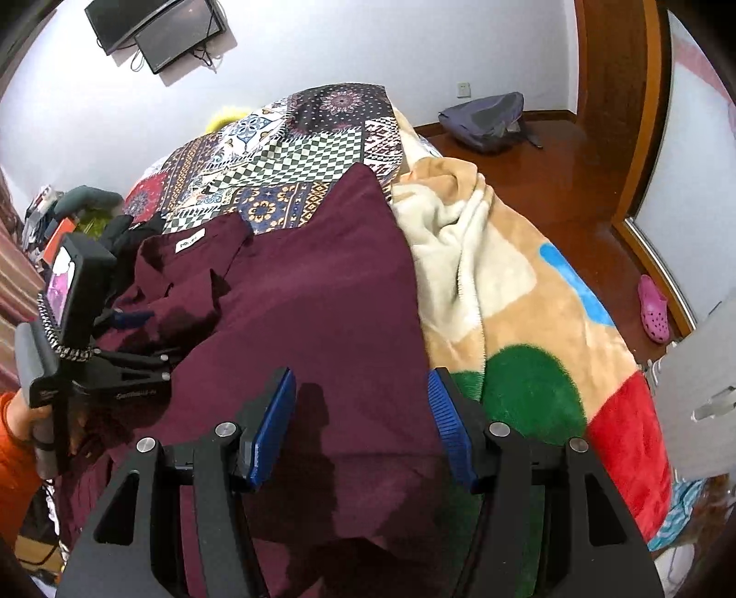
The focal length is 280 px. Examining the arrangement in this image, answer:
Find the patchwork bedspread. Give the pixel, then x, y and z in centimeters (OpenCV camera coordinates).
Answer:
[294, 156], at (-12.4, -28.9, 48.6)

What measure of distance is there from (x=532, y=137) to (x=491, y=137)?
0.39 meters

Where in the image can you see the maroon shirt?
[313, 294]

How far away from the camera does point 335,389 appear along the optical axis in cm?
12.9

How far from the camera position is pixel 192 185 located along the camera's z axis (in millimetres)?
517

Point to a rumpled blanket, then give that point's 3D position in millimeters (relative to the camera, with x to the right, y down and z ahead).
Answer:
(506, 313), at (101, 6, 176)

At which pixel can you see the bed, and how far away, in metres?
(321, 152), 0.485 metres

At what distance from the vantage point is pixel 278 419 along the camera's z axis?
0.09 metres

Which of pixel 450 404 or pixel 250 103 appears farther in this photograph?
pixel 250 103

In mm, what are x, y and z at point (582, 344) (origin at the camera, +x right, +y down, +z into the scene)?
(150, 26, 145)

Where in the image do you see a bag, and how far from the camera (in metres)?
[487, 120], 1.034 metres

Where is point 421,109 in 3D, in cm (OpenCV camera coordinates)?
(34.9, -108.4, 127.0)

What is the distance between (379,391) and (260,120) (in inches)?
27.47

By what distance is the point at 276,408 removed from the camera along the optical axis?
0.288ft

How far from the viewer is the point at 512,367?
0.15 metres

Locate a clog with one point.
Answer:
(652,308)

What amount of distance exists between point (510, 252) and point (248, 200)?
0.36 m

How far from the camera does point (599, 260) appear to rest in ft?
2.35

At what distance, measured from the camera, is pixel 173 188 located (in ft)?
1.82

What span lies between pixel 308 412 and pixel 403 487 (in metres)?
0.06

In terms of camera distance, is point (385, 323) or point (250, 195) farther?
point (250, 195)

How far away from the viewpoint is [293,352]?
0.465ft

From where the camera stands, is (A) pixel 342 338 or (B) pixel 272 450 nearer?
(B) pixel 272 450
